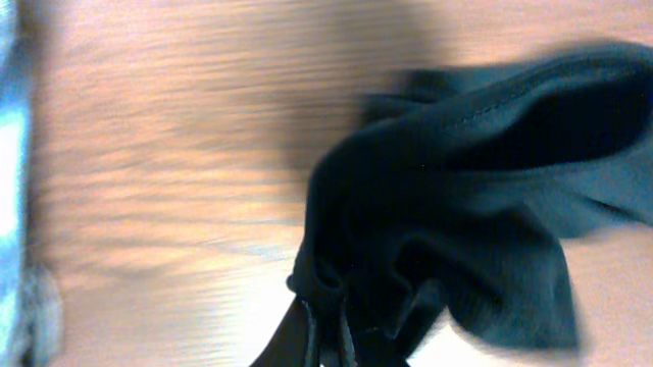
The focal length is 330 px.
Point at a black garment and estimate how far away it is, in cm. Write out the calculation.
Pixel: (495, 162)
Opposite edges: (440, 72), (465, 329)
Size in the image = √((465 - 440)² + (329 - 72)²) = 258 px
Real size ≈ 16.5 cm
Depth = focal length × real size / size in the image = 330 × 16.5 / 258 = 21.1 cm
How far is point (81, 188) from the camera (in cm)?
21.0
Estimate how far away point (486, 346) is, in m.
0.203
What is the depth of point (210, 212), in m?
0.208
